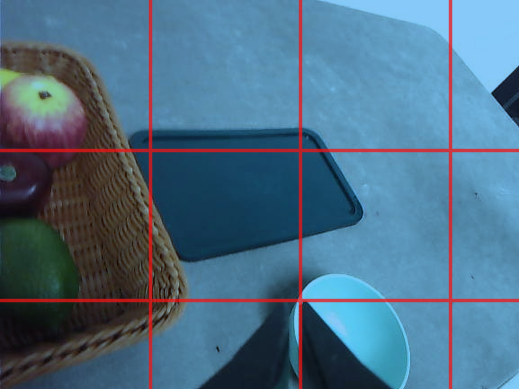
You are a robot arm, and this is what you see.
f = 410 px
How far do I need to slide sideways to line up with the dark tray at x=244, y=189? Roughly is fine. Just about 6 cm to the left.
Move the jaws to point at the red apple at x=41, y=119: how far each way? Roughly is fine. Slide 20 cm to the left and 3 cm up.
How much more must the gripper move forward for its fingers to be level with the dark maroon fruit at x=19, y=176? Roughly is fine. It's 18 cm.
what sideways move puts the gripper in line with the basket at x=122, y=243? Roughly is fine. It comes to 14 cm to the left.
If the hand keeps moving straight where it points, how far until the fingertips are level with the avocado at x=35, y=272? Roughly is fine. Around 14 cm forward.
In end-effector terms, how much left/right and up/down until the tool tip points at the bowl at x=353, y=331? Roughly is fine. Move the gripper 6 cm to the right and 18 cm down.
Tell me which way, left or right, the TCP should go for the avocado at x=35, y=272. I'd say left.
